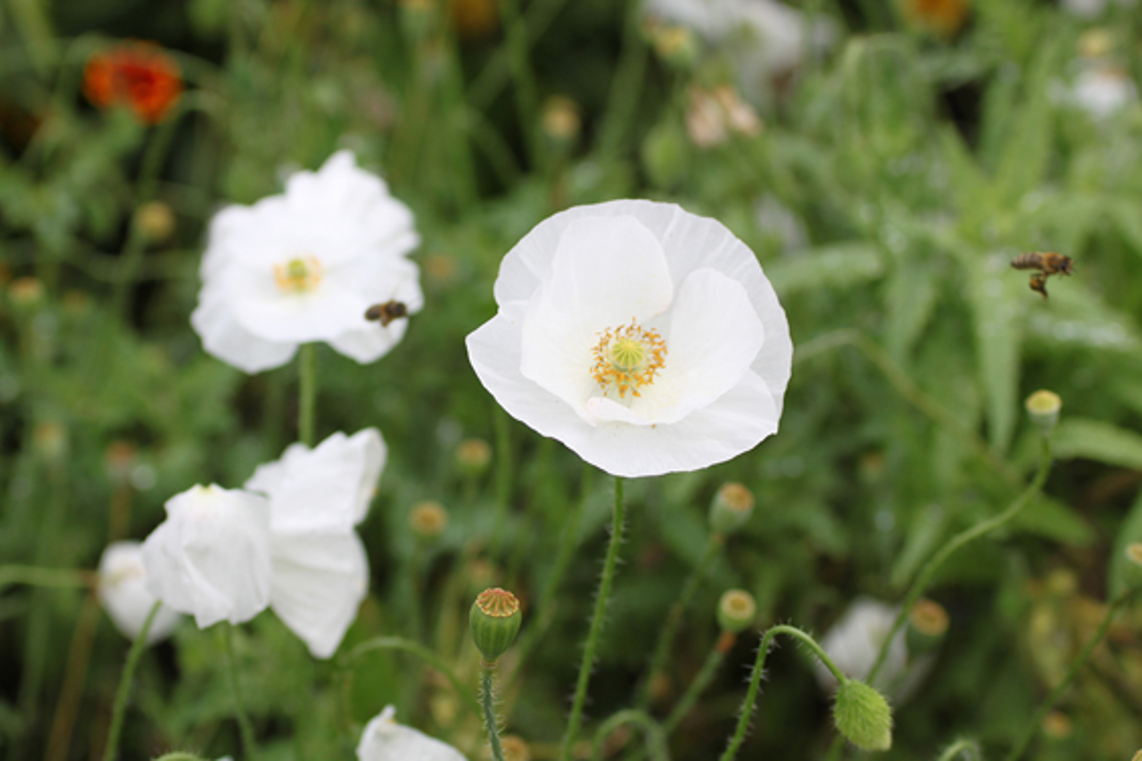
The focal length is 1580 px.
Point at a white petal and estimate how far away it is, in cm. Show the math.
Location: (212, 554)
Edges: (204, 627), (220, 488)
Span in the image = √((220 - 204)² + (627 - 488)²) = 140 px
True span ≈ 3.5 cm
Distance from the camera = focal length · true span / span in the image = 1580 · 3.5 / 140 = 39.5 cm
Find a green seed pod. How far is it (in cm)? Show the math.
Location: (494, 623)
Edges: (488, 661), (498, 590)
Span in the image = √((498 - 488)² + (661 - 590)²) = 72 px
True span ≈ 1.7 cm
Distance from the camera = focal length · true span / span in the image = 1580 · 1.7 / 72 = 37.3 cm
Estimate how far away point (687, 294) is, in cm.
40.8
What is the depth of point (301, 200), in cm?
49.1
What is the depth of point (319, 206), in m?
0.487
